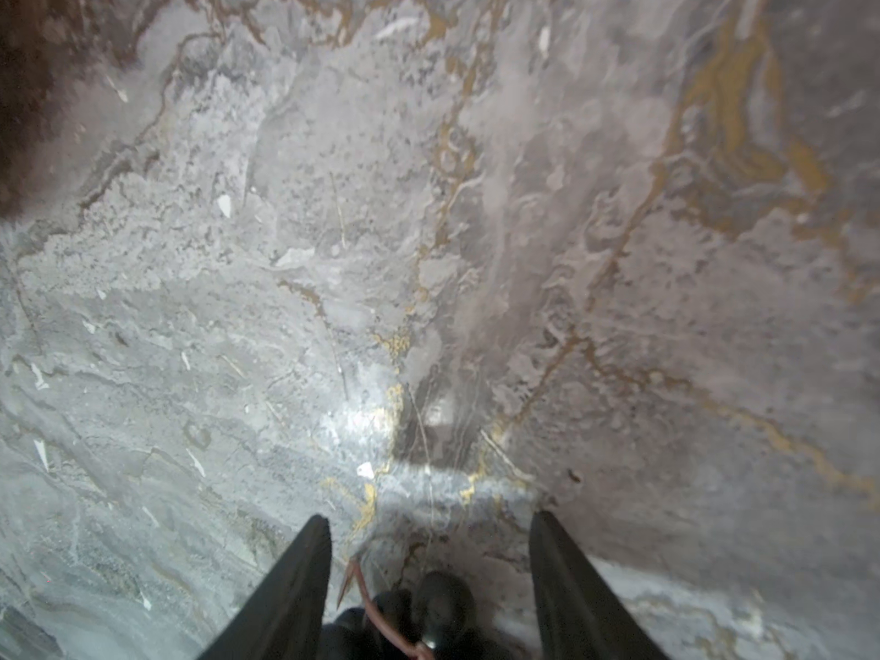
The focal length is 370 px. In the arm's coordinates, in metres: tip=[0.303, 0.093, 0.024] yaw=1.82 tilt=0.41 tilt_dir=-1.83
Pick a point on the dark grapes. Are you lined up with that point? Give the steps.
Dark grapes: pixel (442, 598)
Where the gripper would land: (452, 495)
Gap right in the picture ≈ 0.003 m
Gap up in the picture ≈ -0.016 m
Picture right, in the arm's axes = (cos(yaw), sin(yaw)) = (cos(1.82), sin(1.82)) = (-0.247, 0.969)
Picture up, in the arm's axes = (-sin(yaw), cos(yaw)) = (-0.969, -0.247)
Move = gap right × picture right + gap up × picture up = 0.003 × (-0.247, 0.969) + (-0.016) × (-0.969, -0.247) = (0.015, 0.007) m
Goal = tip + move = (0.303, 0.093) + (0.015, 0.007) = (0.318, 0.100) m
Length of the move = √(0.015² + 0.007²) = 0.017 m
Lined up (within 0.02 m)? 0.017 < 0.02, so yes
